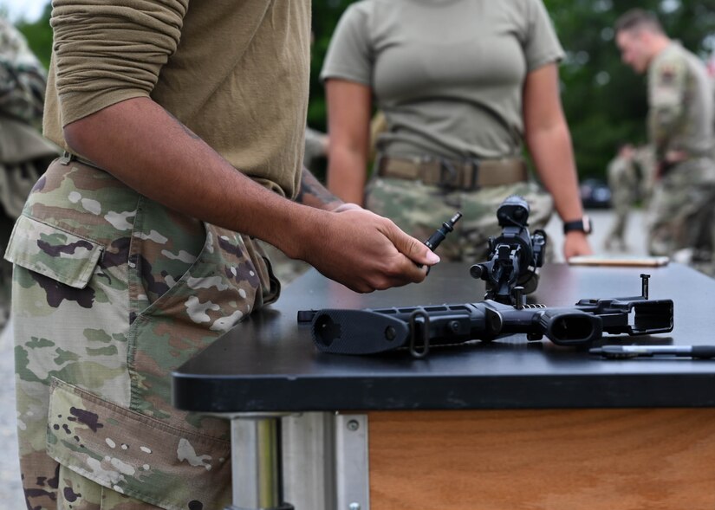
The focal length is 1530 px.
> At what distance from the camera does the clipboard appear?
around 282 centimetres
> In three-dimensional space, how far apart are the clipboard @ [620, 261] and the camouflage trousers @ [120, 343]?
around 120 centimetres
> In this image, is the camouflage trousers @ [120, 343] over 100 centimetres away from the camera?
yes
> From the camera's point of view, is the surface at [37, 434] or the surface at [430, 415] farther away?
the surface at [37, 434]
> Give me the depth of the disassembled rifle @ [490, 311].
around 172 centimetres
